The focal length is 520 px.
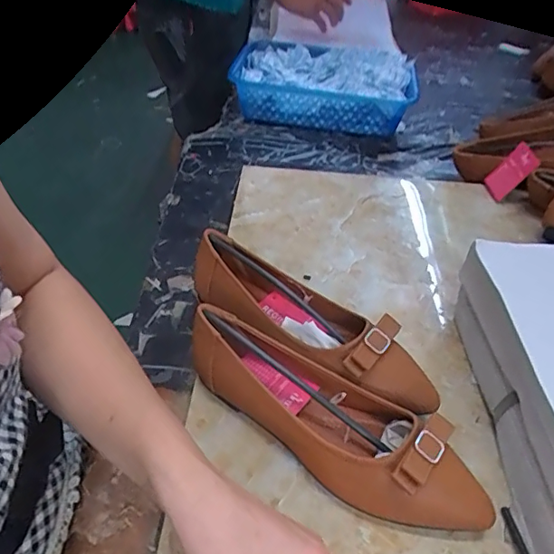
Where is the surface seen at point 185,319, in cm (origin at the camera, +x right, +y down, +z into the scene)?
(-9.7, 4.4, 54.7)

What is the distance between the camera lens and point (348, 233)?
0.652 metres

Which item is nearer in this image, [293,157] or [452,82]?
[293,157]

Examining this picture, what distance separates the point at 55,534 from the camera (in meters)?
0.357

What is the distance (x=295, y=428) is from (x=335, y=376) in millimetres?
59

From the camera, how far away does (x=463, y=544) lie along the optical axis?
37.8 centimetres

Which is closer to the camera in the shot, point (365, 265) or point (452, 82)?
point (365, 265)

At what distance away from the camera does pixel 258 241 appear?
638 mm

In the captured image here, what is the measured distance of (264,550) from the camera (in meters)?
0.278

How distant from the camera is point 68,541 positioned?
0.372 meters

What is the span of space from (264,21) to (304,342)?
1047 millimetres

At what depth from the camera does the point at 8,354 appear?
0.270 metres

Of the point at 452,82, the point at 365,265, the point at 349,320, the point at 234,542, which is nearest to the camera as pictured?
the point at 234,542

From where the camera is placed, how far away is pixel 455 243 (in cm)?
67.0

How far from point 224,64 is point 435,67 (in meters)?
0.459

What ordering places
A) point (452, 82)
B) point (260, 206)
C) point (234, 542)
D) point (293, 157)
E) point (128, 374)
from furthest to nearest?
point (452, 82)
point (293, 157)
point (260, 206)
point (128, 374)
point (234, 542)

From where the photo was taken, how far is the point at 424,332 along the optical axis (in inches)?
21.37

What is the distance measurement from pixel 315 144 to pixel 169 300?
0.407 metres

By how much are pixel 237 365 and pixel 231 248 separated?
13.7 centimetres

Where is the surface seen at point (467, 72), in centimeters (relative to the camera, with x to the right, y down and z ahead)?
(37.0, -39.7, 100.7)

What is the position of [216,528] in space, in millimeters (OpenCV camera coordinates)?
(-33, 136, 281)

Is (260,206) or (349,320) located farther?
(260,206)

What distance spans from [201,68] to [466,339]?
2.977 feet
